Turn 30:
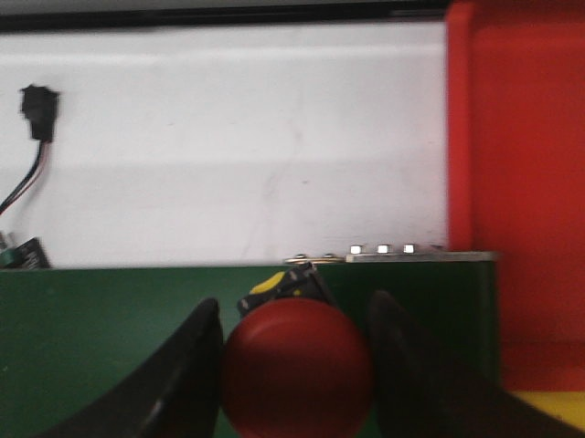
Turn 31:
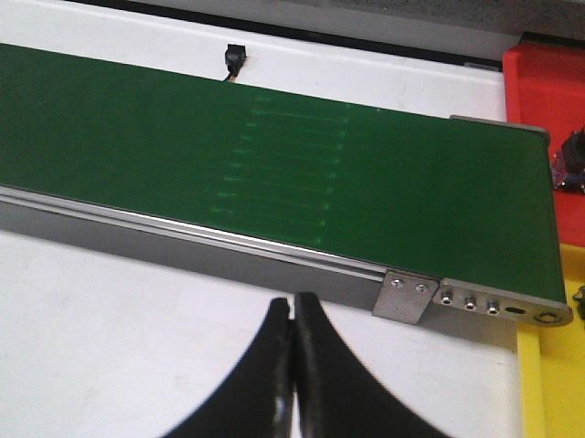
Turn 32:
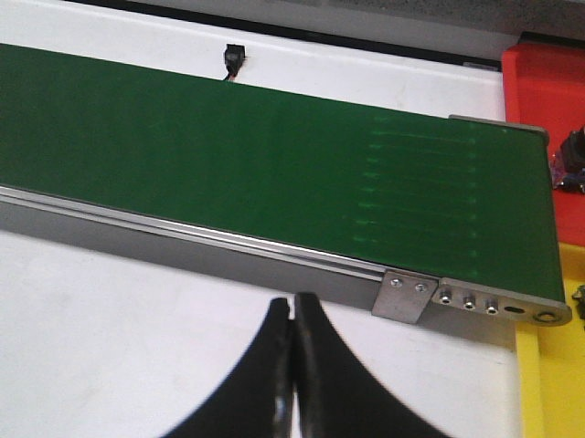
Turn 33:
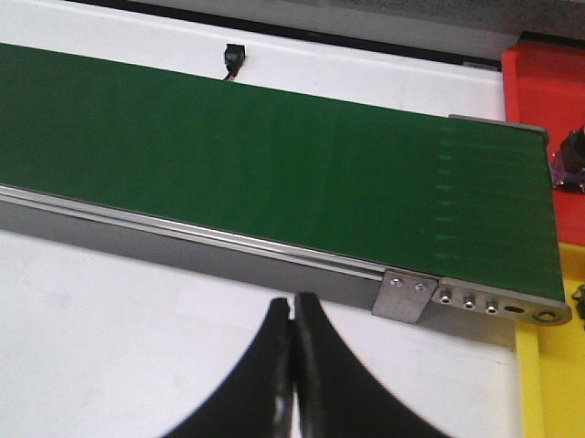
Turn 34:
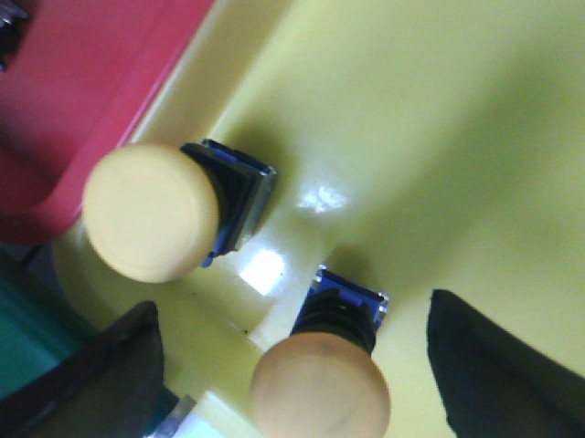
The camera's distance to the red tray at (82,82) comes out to 204 millimetres.
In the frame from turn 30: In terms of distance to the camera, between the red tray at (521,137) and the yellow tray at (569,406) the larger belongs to the red tray.
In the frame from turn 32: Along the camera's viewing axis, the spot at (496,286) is 281 millimetres out.
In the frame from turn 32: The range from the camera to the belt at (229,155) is 343 millimetres.
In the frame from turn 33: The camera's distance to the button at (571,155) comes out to 390 millimetres.
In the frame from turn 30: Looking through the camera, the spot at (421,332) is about 91 millimetres away.
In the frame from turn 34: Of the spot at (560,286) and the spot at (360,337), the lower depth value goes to the spot at (360,337).
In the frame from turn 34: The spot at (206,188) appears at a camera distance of 121 millimetres.
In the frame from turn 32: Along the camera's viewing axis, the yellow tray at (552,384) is 313 millimetres out.
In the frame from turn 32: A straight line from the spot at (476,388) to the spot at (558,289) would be 88 millimetres long.
